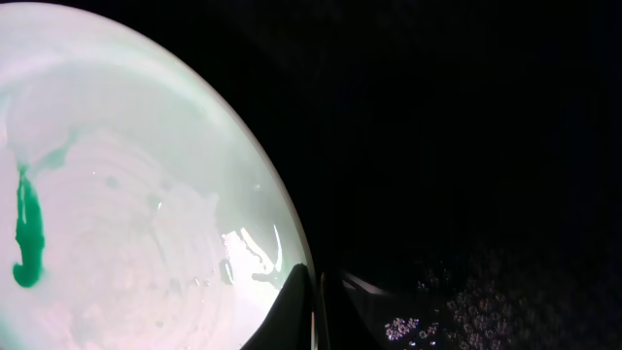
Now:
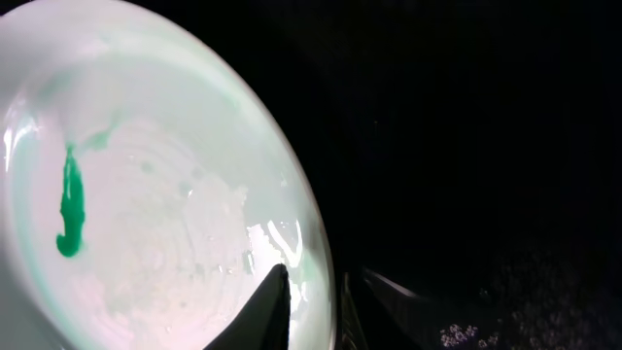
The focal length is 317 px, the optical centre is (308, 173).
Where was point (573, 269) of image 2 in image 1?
[496, 258]
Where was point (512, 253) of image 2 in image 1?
[444, 247]
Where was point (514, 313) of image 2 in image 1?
[449, 303]
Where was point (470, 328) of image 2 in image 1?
[412, 320]
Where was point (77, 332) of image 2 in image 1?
out of view
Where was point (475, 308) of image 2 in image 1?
[415, 301]
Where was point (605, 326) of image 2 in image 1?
[524, 307]
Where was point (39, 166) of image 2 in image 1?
out of view
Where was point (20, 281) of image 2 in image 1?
out of view
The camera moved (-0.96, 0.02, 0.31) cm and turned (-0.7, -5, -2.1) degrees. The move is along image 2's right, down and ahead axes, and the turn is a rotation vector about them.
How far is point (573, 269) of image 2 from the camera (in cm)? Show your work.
In image 1: (496, 258)
Lens distortion: small
With the camera's turn undone = (496, 258) rotated by (0.7, 5, 2.1) degrees = (531, 266)
Disparity in x = 531 - 573 = -42 px
Pixels from centre = 531 - 308 = 223 px
Depth = (focal length * move right - pixels from centre * move ahead) / disparity = (317 * (-0.96) - 223 * 0.31) / (-42) = (-304.32 - 69.13) / (-42) = -373.45 / (-42) = 8.9 cm
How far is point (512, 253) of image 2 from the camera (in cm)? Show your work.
In image 1: (444, 247)
Lens distortion: small
With the camera's turn undone = (444, 247) rotated by (0.7, 5, 2.1) degrees = (475, 252)
Disparity in x = 475 - 512 = -37 px
Pixels from centre = 475 - 308 = 167 px
Depth = (focal length * move right - pixels from centre * move ahead) / disparity = (317 * (-0.96) - 167 * 0.31) / (-37) = (-304.32 - 51.77) / (-37) = -356.09 / (-37) = 9.6 cm
